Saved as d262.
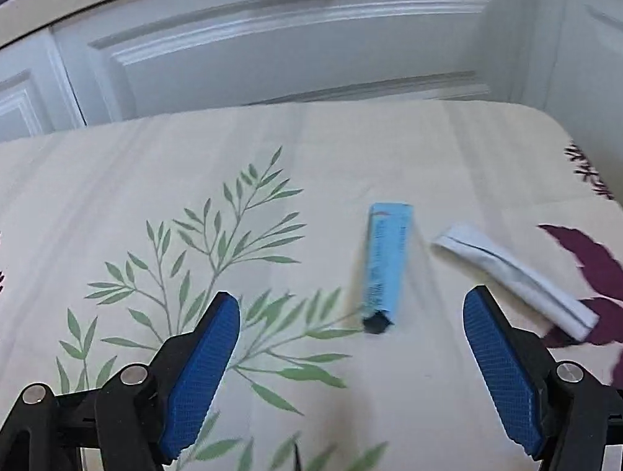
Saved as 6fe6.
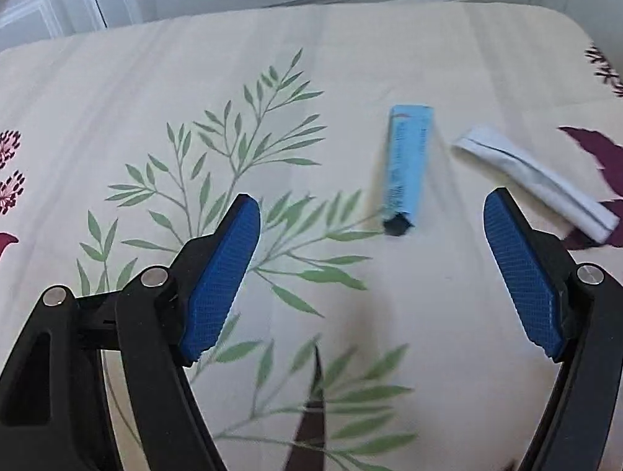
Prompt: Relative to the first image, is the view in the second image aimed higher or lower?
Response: lower

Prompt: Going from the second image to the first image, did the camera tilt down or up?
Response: up

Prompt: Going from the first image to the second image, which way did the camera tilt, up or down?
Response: down

